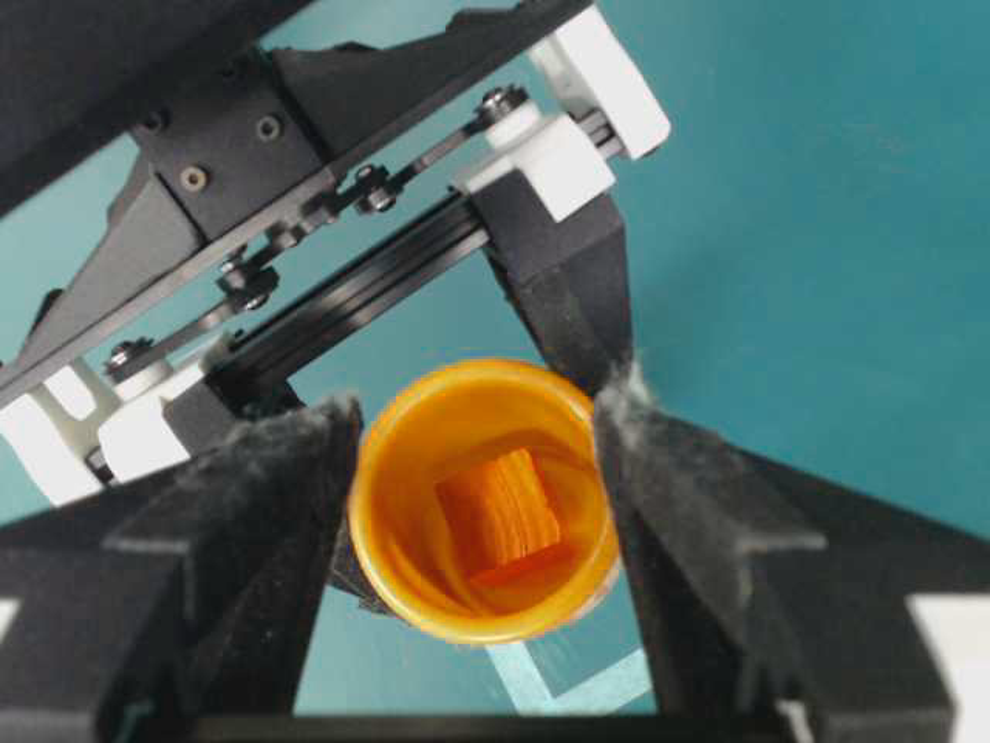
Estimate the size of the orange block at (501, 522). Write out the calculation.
True span ~ 2.1 cm
Edges: (479, 465), (522, 573)
Apparent span = sqrt((522 - 479)**2 + (573 - 465)**2) = 116 px
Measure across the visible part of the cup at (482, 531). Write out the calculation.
True span ~ 4.8 cm
Edges: (451, 365), (503, 642)
Apparent span = sqrt((503 - 451)**2 + (642 - 365)**2) = 282 px
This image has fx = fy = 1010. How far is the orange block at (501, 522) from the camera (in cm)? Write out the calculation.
Depth = focal length * true span / apparent span = 1010 * 2.1 / 116 = 18.3 cm
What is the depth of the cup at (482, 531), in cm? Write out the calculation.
Depth = focal length * true span / apparent span = 1010 * 4.8 / 282 = 17.2 cm
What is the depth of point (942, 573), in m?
0.085
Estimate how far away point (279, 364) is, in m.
0.203
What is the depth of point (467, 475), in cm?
18.6
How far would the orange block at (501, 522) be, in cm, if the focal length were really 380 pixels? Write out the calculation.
Depth = focal length * true span / apparent span = 380 * 2.1 / 116 = 6.9 cm
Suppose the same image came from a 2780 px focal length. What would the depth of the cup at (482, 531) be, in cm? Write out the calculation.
Depth = focal length * true span / apparent span = 2780 * 4.8 / 282 = 47.3 cm
